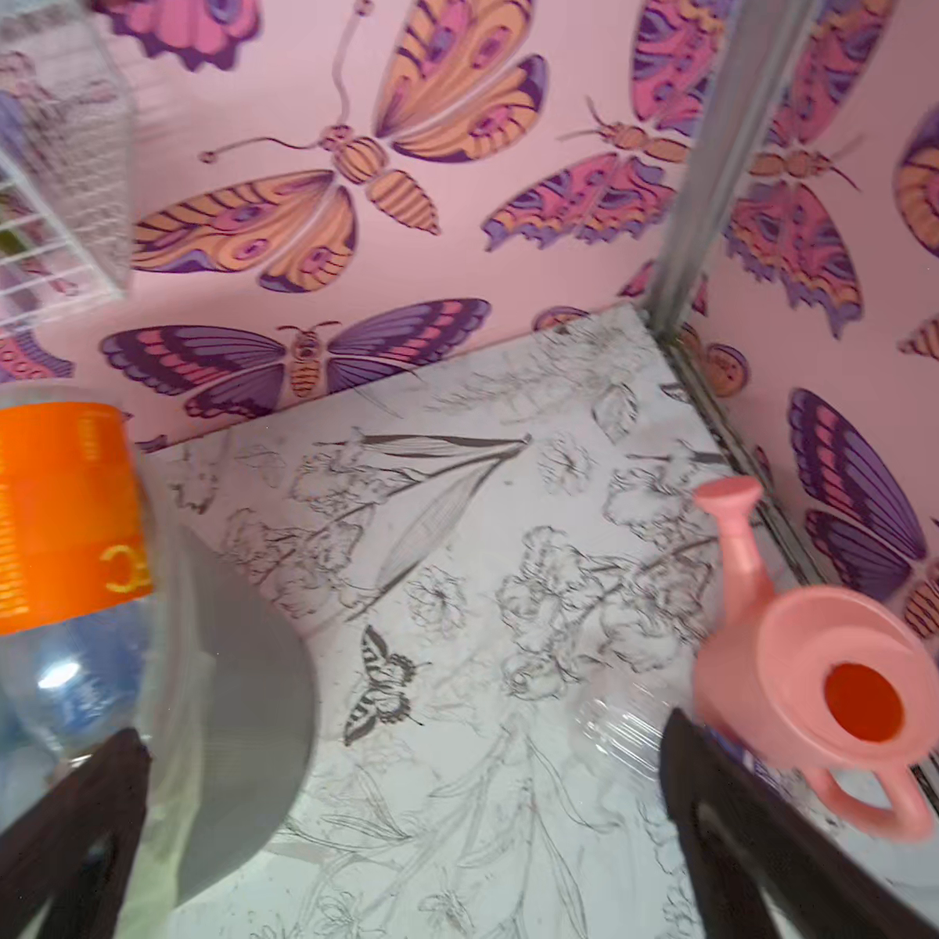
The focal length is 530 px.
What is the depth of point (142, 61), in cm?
32.5
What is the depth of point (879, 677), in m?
0.305
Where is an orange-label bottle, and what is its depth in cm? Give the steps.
Position in the image: (53, 497)
Endpoints: (37, 404), (73, 617)
Span in pixels = sqrt((73 - 37)^2 + (617 - 404)^2) = 216 px
Physical span: about 7.5 cm
Distance from the camera = focal length * physical span / span in pixels = 530 * 7.5 / 216 = 18.4 cm
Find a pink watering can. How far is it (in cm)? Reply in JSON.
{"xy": [815, 679], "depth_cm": 30.7}
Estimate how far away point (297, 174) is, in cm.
40.3
